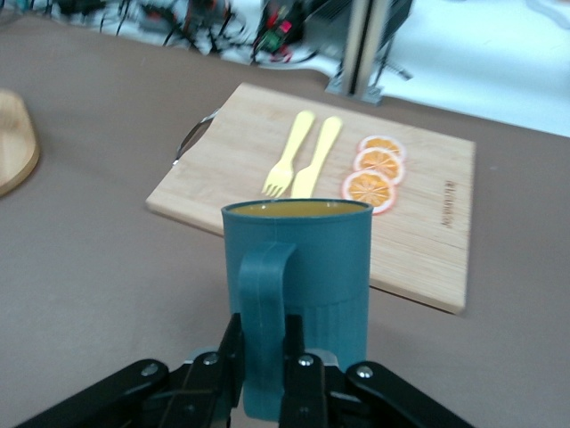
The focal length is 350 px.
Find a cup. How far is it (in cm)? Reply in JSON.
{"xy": [297, 253], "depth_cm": 15.2}
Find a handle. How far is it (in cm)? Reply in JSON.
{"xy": [262, 269], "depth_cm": 13.3}
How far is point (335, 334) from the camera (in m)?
0.164
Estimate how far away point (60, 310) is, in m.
0.304
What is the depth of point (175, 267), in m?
0.335
